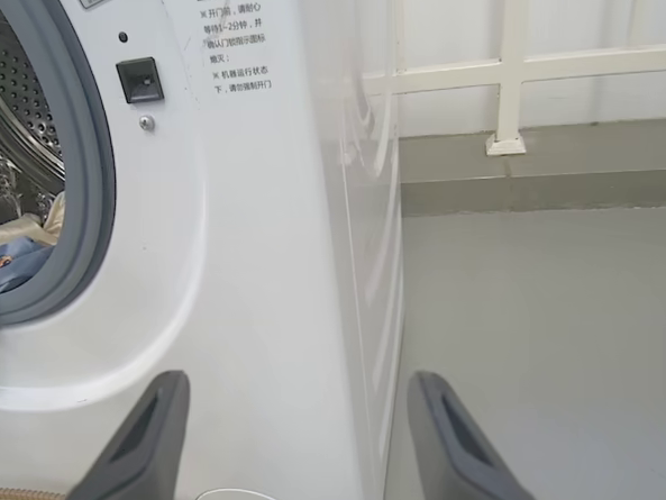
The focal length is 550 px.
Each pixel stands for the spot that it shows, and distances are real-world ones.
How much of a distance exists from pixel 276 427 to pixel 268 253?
14.3 centimetres

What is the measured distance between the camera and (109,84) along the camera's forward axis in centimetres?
28.7

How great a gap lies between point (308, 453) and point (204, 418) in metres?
0.078

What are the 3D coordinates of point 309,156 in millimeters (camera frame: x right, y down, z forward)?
(-12, -44, 271)

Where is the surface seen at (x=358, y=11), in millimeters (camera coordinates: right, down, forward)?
(16, -156, 381)

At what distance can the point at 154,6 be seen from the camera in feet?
0.856

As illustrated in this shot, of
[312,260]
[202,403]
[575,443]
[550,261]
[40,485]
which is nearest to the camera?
[312,260]

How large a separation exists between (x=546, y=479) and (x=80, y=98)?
1.737ft

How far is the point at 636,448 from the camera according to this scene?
57.2cm

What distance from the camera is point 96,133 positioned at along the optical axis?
0.301 m

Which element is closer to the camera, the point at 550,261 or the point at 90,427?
the point at 90,427

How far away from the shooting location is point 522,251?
92.7cm

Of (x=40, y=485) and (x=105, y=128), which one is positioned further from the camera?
(x=40, y=485)

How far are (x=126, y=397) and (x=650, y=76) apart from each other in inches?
43.70

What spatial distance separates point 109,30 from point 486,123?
36.77 inches

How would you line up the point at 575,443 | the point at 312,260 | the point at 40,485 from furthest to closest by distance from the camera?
the point at 575,443 → the point at 40,485 → the point at 312,260

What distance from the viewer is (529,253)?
92.0 cm

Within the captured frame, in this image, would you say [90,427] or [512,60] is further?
[512,60]

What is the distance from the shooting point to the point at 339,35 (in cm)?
31.4

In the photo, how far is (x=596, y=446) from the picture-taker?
579mm

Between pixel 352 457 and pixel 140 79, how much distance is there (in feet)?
0.909

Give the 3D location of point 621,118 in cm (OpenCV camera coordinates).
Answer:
(55.8, -25.3, 115.1)

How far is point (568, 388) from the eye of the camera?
25.75 inches
